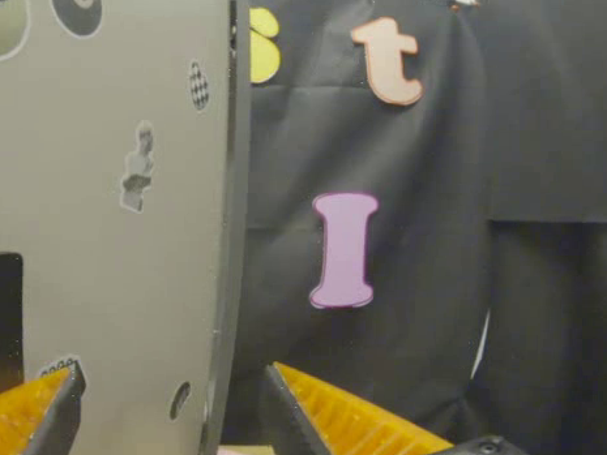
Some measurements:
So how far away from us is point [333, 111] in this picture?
Point [333, 111] sits about 1.028 m away.
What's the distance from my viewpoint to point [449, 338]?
About 1.084 m from the camera.
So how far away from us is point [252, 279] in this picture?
Depth: 0.981 m.
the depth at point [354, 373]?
Looks like 1.038 m.
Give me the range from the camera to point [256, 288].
About 0.983 m.
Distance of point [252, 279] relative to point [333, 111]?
Somewhere around 0.504 m.
